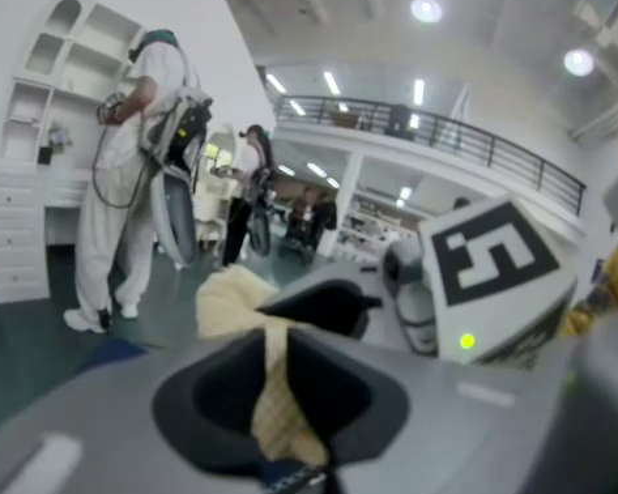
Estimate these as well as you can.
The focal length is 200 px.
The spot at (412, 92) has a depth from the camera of 4.59 meters.
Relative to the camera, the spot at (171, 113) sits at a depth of 0.57 meters.
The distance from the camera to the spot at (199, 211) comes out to 1.58 meters.
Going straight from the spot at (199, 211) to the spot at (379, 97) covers 6.70 meters.
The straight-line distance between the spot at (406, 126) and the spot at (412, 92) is 2.39 meters.
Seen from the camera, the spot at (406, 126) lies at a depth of 3.61 meters.
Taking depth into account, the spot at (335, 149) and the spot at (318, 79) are 3.45 meters apart.
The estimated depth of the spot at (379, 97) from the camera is 5.29 meters.
